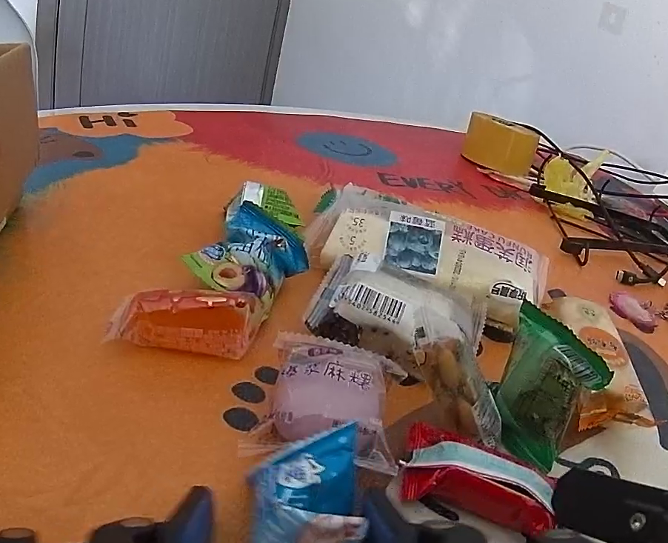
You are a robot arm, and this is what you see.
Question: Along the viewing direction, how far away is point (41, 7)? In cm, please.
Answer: 145.1

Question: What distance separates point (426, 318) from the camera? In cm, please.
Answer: 22.8

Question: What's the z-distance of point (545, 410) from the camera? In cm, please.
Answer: 20.2

